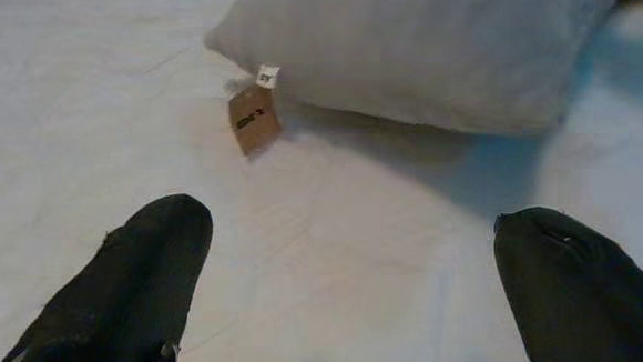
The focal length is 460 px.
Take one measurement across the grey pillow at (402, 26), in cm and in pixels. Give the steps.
Physical span: about 24.1 cm
Edge pixels: (216, 26), (593, 26)
Apparent span = 593 - 216 = 377 px
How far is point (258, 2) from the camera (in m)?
0.29
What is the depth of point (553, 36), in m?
0.21
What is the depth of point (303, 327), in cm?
25.5
